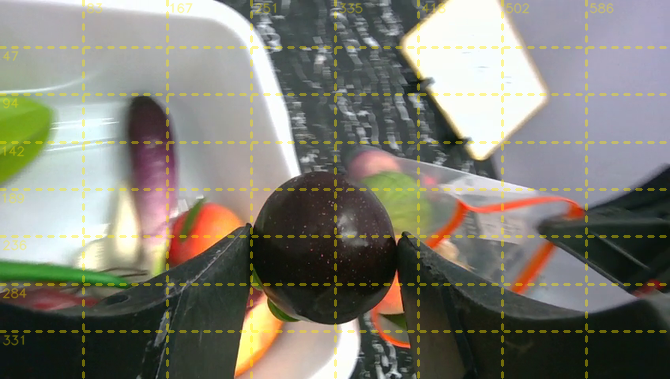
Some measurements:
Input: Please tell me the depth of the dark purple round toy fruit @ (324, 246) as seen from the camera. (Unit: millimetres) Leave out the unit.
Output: 119
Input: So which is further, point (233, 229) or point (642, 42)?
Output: point (642, 42)
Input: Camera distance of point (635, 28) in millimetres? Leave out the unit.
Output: 620
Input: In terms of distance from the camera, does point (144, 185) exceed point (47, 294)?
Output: Yes
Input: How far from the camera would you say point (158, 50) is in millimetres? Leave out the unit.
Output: 271
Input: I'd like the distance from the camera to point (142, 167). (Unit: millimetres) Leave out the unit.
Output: 304
